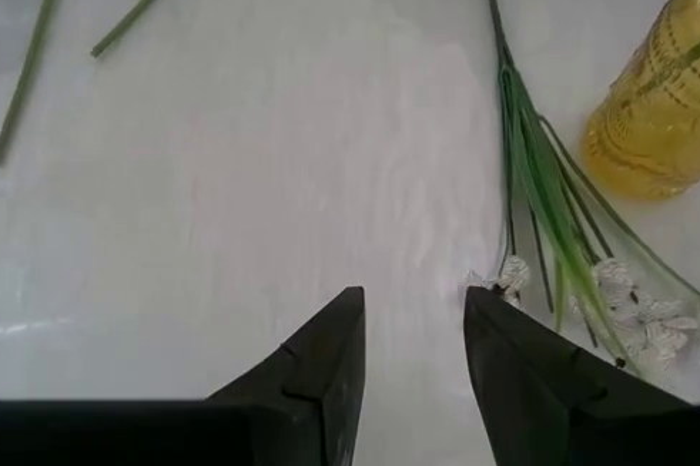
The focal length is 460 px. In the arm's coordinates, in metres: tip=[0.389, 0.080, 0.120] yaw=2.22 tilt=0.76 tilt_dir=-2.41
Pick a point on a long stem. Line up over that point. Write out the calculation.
Long stem: at (34, 49)
Spot straight below the gripper: (415, 365)
Offset right in the picture ≈ -0.240 m
Offset up in the picture ≈ 0.196 m
Picture right, in the arm's axes = (cos(yaw), sin(yaw)) = (cos(2.22), sin(2.22)) = (-0.605, 0.797)
Picture up, in the arm's axes = (-sin(yaw), cos(yaw)) = (-0.797, -0.605)
Move = offset right × picture right + offset up × picture up = -0.240 × (-0.605, 0.797) + 0.196 × (-0.797, -0.605) = (-0.011, -0.310) m
Target = tip + move = (0.389, 0.080) + (-0.011, -0.310) = (0.378, -0.230) m
Distance to move = √((-0.011)² + (-0.310)²) = 0.310 m
Already lined up (within 0.02 m)? 0.310 ≥ 0.02, so no
